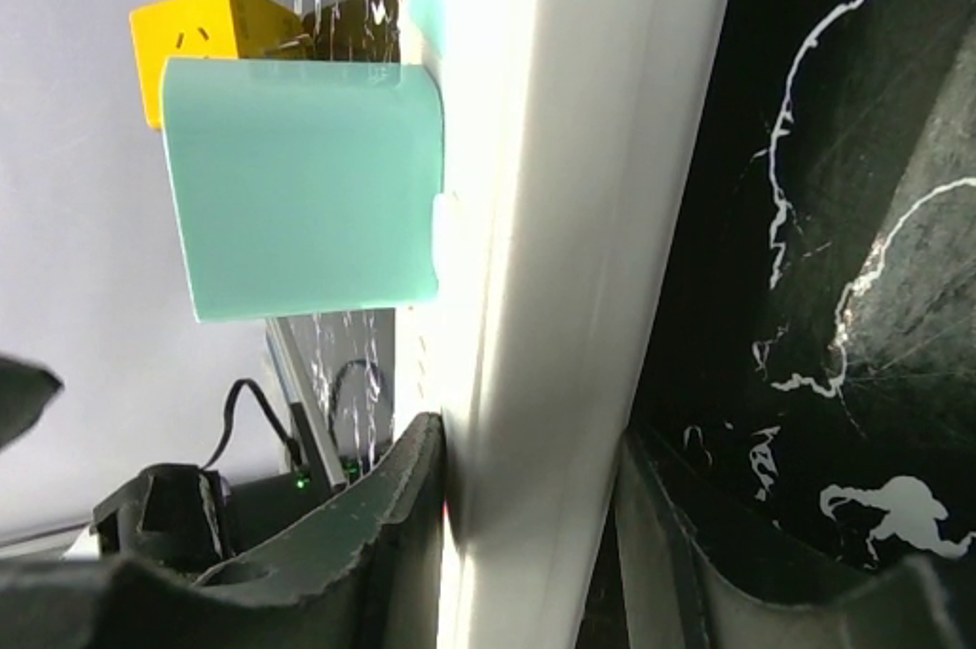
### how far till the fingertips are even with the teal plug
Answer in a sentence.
Along where the gripper points, the separation between its tips and the teal plug is 15 mm.

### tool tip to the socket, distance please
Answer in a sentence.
The Euclidean distance from the gripper fingertips to the socket is 57 mm.

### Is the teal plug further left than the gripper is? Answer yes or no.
Yes

